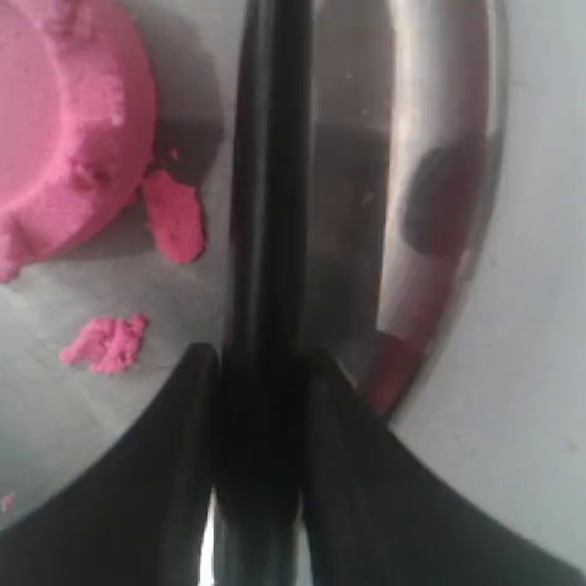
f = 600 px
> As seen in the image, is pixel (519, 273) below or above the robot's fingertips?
above
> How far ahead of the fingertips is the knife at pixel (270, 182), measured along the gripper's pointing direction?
0.2 in
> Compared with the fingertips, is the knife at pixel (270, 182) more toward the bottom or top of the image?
top
